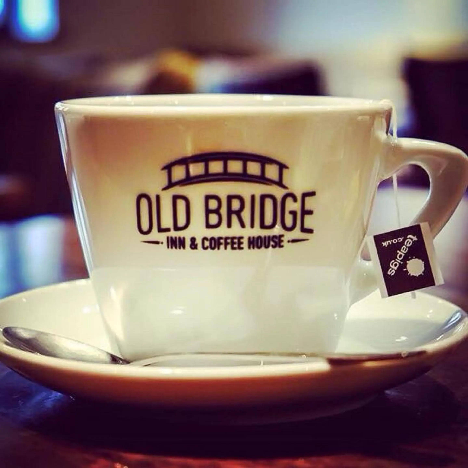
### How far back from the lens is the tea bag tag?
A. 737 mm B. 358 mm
B

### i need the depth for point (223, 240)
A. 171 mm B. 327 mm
B

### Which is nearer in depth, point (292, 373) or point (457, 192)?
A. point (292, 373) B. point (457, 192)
A

